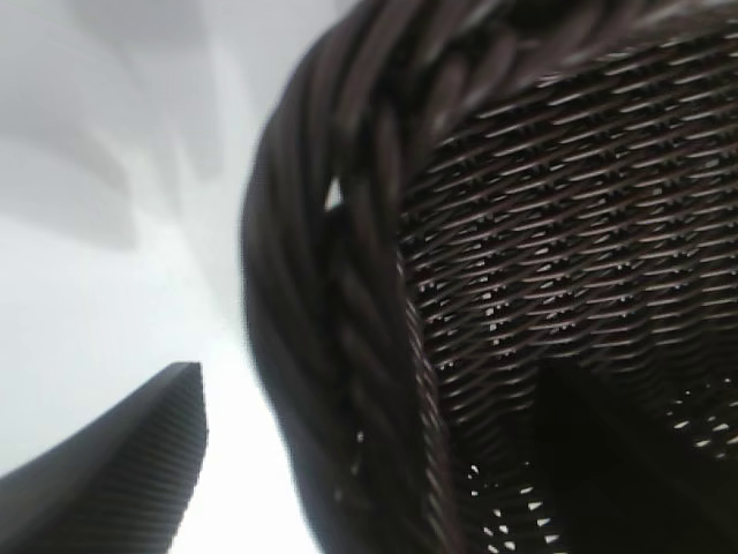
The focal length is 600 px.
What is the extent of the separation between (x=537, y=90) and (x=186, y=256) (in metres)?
0.120

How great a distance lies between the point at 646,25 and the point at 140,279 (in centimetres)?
17.4

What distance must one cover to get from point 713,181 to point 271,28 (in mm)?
159

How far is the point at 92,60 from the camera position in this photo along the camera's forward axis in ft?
0.515

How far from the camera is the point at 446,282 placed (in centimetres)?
20.4

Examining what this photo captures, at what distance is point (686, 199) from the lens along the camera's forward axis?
0.211 metres

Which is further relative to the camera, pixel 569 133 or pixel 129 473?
pixel 569 133

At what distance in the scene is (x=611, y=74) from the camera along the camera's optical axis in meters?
0.192

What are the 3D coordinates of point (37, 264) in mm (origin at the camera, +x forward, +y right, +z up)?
(170, -96, -1)

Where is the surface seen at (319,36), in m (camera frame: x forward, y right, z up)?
(0.168, -0.016, 0.063)

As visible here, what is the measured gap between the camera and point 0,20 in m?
0.149

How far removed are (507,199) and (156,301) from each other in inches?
4.57

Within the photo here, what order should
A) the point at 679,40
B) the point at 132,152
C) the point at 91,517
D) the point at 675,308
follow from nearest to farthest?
the point at 91,517 → the point at 132,152 → the point at 679,40 → the point at 675,308

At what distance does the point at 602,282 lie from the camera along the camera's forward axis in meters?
0.217

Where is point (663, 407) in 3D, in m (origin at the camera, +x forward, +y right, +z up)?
(0.235, 0.113, -0.057)

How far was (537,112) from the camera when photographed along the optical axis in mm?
191

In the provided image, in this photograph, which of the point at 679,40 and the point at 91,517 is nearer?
the point at 91,517

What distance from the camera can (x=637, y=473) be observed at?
0.266 feet

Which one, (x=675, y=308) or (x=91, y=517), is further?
(x=675, y=308)

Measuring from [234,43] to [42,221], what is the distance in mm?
72

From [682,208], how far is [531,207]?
5.7 centimetres

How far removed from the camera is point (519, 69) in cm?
18.4

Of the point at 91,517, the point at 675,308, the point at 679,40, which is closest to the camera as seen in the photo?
the point at 91,517
